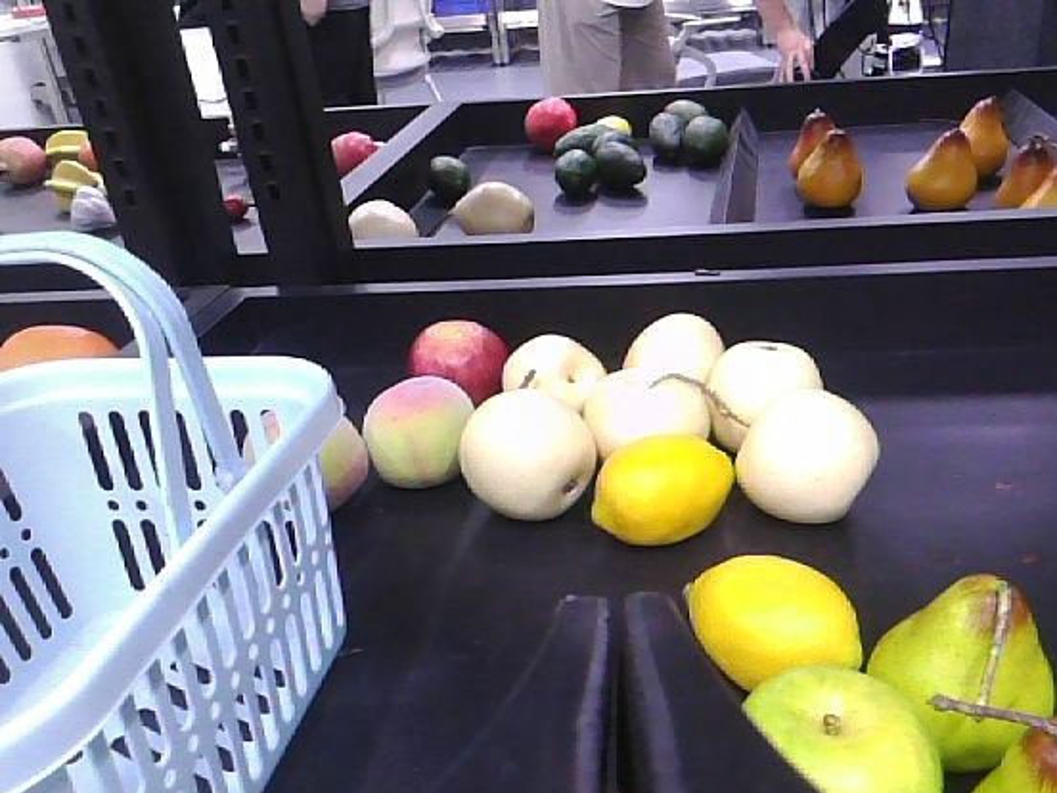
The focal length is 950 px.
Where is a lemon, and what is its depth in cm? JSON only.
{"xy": [665, 483], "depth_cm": 54.8}
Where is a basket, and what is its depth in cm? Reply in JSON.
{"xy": [173, 613], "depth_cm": 32.2}
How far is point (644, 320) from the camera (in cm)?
80.3
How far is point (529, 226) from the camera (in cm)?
107.0
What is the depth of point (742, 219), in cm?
108.1
